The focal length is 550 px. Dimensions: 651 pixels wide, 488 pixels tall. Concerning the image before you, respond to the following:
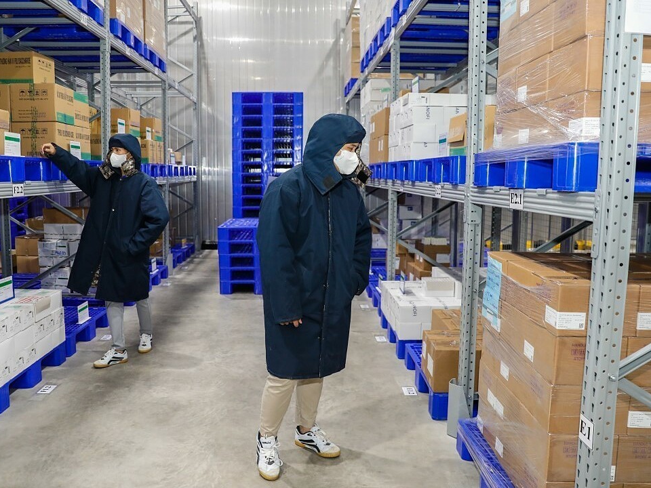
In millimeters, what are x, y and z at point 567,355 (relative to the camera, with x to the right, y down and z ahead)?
(991, 457, 2294)

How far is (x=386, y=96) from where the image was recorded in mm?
7817

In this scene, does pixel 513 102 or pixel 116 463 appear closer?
pixel 513 102

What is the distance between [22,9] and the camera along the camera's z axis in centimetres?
485

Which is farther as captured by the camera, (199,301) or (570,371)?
(199,301)

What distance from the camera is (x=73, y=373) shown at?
4.79 m

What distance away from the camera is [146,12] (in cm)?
740

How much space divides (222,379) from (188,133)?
8.73 meters

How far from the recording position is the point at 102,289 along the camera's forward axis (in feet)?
15.9

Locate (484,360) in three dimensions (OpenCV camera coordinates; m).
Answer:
(0.92, 0.68, 3.22)

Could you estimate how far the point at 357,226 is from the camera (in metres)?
3.29

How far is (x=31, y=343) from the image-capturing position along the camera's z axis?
4379mm

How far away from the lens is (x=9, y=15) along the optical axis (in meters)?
5.25

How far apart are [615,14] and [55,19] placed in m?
5.11

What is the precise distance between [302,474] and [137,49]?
586 centimetres

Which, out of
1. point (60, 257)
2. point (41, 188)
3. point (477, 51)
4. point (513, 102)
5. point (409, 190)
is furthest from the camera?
point (60, 257)

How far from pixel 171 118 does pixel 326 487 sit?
416 inches

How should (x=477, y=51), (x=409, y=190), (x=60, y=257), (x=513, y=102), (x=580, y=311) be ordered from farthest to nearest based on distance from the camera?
(x=60, y=257), (x=409, y=190), (x=477, y=51), (x=513, y=102), (x=580, y=311)

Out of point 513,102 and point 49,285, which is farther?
point 49,285

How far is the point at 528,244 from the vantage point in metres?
9.67

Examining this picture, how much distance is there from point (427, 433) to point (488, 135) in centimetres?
207

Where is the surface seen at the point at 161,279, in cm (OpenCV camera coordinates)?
(-272, 59, 901)

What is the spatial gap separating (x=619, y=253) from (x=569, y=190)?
29cm
